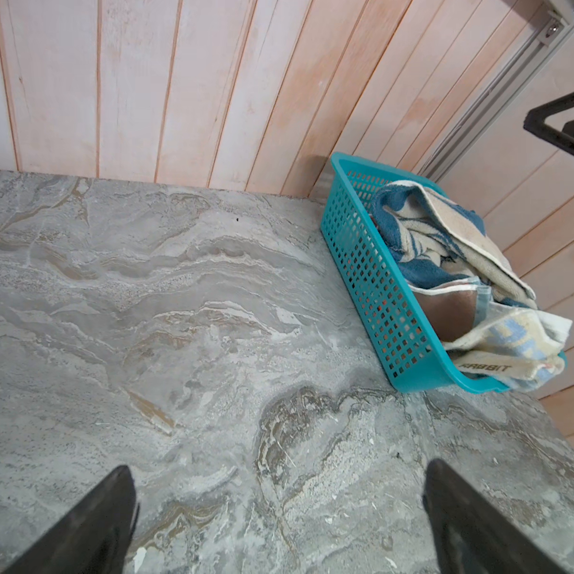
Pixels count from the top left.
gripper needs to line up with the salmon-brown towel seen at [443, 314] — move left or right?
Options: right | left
right
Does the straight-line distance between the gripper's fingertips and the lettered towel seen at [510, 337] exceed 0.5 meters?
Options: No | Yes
No
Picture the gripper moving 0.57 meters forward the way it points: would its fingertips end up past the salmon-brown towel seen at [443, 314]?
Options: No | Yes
Yes
